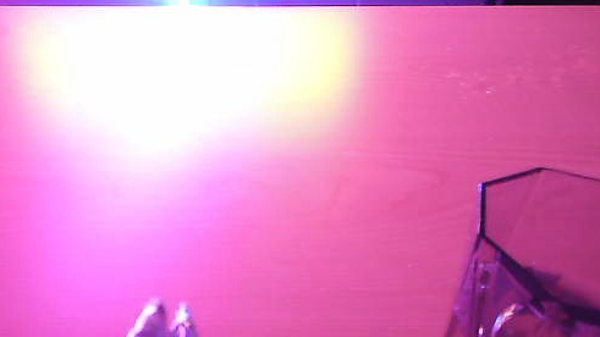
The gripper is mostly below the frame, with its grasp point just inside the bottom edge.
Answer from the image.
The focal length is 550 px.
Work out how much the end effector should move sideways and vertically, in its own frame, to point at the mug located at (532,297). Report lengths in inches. 4.1 inches right / 2.2 inches down
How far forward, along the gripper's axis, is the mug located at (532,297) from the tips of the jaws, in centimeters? 5.7 centimeters
